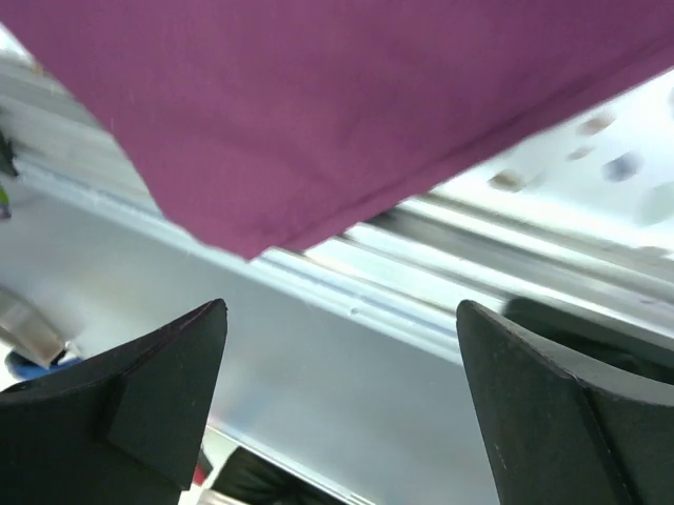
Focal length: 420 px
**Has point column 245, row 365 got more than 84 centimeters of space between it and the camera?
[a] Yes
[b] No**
[b]

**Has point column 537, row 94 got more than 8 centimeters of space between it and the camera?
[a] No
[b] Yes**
[b]

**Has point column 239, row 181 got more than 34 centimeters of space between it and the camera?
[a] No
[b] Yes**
[a]

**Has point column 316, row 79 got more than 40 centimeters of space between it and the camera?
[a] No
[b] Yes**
[a]

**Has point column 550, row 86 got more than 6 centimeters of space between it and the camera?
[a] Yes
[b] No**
[a]

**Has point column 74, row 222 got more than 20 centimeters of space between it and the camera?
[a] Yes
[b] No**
[a]

